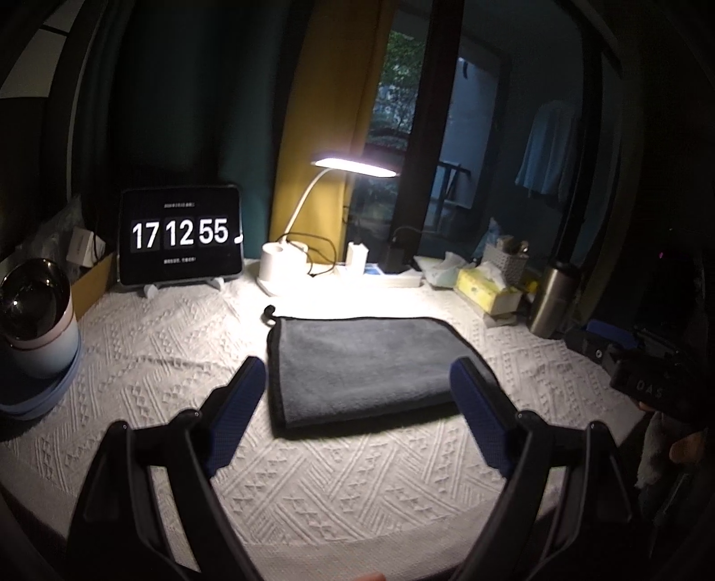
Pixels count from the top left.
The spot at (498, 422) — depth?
About 7.0 cm
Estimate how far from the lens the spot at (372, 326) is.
About 43.2 cm
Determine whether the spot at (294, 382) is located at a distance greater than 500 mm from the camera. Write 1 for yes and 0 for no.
0
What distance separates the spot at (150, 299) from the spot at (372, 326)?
About 38.1 cm
